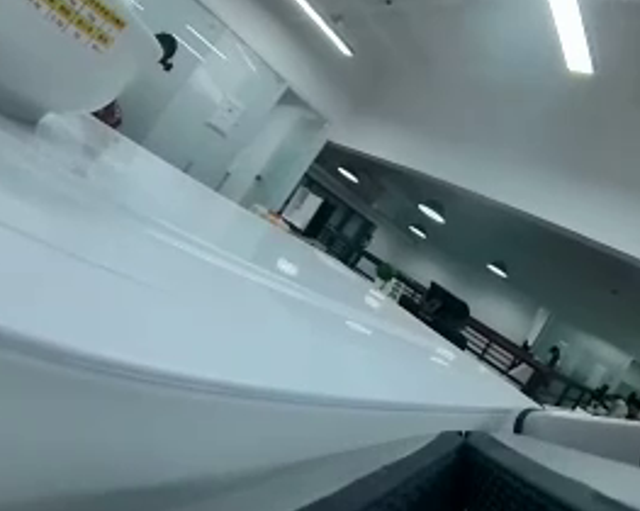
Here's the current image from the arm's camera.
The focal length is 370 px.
* **real distance pixel (607, 159) to pixel (607, 45):** 1.06 m
* **nearer to lens (pixel (424, 79) / pixel (573, 429)):** pixel (573, 429)
* **distance camera to pixel (495, 81):** 3.75 m
* **pixel (607, 45) distance from viewpoint:** 2.19 m
* **pixel (519, 302) or pixel (607, 159) farther away:** pixel (519, 302)
* **pixel (573, 181) z-depth:** 2.81 m
